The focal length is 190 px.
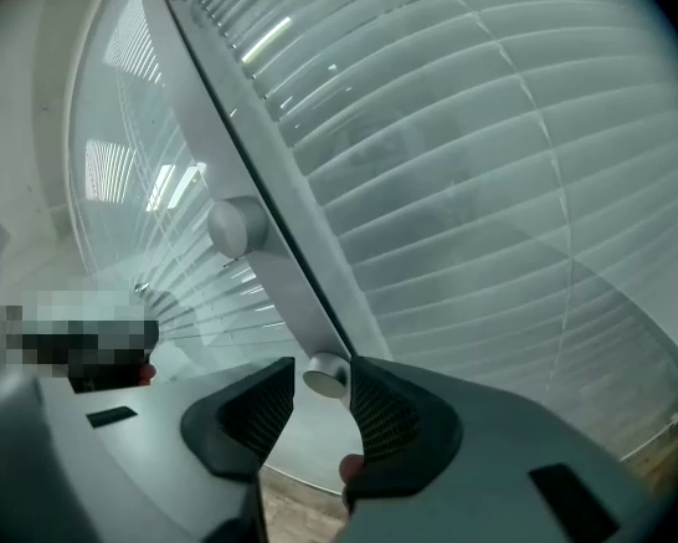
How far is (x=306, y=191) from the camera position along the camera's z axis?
11.1cm

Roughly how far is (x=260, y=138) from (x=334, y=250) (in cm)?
8.9

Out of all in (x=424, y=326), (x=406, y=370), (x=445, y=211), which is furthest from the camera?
(x=424, y=326)

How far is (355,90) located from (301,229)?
3.64 inches

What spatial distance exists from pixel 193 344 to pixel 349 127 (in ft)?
1.41

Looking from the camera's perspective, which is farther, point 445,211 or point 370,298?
point 370,298

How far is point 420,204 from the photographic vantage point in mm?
102

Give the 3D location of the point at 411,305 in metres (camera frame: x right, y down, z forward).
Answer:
(0.051, 0.024, 0.129)

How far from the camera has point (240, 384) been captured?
66 millimetres

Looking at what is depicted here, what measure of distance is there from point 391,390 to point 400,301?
0.239 ft

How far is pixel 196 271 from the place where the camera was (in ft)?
0.64

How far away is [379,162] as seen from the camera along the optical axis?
0.10 metres

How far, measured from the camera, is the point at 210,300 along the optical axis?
20.9cm

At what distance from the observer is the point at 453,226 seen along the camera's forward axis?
102 mm

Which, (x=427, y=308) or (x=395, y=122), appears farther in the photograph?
(x=427, y=308)

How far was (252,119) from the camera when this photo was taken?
94 mm

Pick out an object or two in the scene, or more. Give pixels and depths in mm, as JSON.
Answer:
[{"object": "small round knob", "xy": [325, 377], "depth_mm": 109}]

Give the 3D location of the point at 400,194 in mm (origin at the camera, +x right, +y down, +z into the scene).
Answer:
(36, -44, 103)
